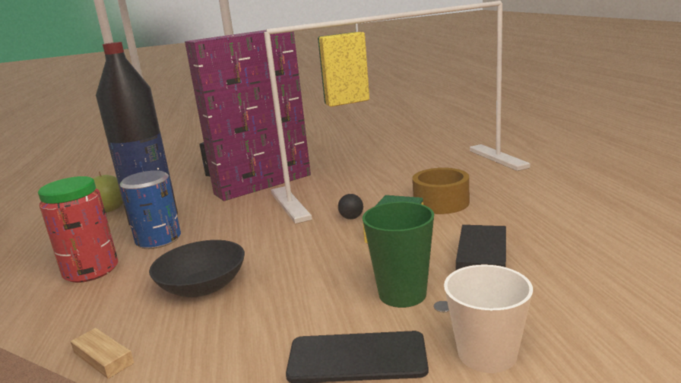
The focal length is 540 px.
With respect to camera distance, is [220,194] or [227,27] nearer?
[220,194]

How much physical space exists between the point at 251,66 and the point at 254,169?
19.7 cm

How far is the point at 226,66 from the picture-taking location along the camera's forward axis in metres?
0.970

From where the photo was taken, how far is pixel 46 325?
68.2 cm

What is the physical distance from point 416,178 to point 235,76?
37.7 centimetres

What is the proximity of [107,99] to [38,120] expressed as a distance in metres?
1.351

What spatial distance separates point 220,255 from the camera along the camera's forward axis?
77.7 cm

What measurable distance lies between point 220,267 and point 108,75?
14.67 inches

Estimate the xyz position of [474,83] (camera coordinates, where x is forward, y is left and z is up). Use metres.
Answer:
(1.875, -0.465, 0.373)

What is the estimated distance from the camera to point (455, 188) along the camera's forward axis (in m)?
0.873

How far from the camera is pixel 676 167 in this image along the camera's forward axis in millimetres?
982

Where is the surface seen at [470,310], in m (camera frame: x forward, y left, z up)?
(0.497, -0.120, -0.109)

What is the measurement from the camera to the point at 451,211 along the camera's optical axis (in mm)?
885

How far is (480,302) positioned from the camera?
57.0 cm

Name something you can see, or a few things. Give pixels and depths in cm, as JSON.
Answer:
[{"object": "can", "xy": [150, 209], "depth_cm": 83.9}, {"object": "bottle", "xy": [129, 118], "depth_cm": 88.2}, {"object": "cup", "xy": [400, 251], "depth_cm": 60.8}, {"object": "jar", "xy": [77, 229], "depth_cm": 74.9}]

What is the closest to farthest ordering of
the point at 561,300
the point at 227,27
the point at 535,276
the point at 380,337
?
the point at 380,337 → the point at 561,300 → the point at 535,276 → the point at 227,27

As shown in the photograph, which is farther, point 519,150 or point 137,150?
point 519,150

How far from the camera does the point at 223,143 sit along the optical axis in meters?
1.003
